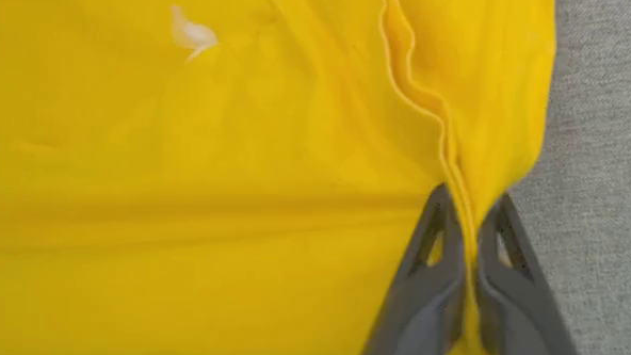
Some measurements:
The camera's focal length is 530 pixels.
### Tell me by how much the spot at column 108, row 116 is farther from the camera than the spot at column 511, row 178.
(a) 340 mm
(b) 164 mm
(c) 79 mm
c

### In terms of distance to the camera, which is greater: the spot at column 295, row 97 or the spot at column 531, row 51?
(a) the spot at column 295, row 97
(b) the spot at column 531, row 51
a

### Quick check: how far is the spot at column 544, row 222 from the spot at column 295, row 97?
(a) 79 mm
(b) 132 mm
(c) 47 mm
a

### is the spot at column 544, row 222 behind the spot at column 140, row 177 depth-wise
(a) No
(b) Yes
a

